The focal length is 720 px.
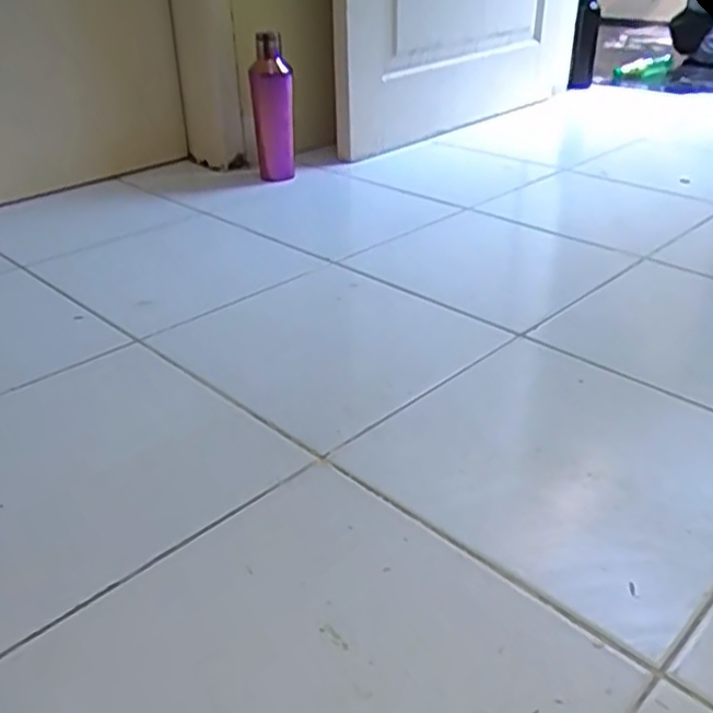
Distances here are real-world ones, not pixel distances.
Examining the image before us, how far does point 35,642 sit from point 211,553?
0.402ft

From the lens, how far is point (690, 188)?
1.203 m

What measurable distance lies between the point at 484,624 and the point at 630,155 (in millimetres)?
1097

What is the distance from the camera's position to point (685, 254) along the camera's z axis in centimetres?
97.4

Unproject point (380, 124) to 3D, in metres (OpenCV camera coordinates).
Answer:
(0.044, -0.436, 1.351)

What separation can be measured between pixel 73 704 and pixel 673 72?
2497mm

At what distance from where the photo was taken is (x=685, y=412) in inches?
26.36

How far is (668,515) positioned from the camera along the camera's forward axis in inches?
21.64

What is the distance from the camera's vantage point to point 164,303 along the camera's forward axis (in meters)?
1.242

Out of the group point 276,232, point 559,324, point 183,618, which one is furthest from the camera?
point 276,232

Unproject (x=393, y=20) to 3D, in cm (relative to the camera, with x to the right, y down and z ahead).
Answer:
(6.6, -60.3, 129.2)

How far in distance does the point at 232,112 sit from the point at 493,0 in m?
0.655

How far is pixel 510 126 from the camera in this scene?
170.3 cm

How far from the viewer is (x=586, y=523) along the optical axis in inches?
21.41

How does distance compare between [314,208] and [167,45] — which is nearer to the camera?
[167,45]

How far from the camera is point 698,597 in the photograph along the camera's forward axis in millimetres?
484

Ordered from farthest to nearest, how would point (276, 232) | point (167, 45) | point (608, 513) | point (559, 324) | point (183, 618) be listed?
1. point (276, 232)
2. point (167, 45)
3. point (559, 324)
4. point (608, 513)
5. point (183, 618)

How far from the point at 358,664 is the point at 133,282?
0.873 m

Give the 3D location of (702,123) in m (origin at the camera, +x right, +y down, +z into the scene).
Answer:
(0.926, -0.625, 1.927)

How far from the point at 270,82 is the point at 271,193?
0.181 meters

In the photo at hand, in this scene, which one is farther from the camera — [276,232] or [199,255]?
[276,232]

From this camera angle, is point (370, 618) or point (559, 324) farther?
point (559, 324)

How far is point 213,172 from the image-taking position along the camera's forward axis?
4.433 ft
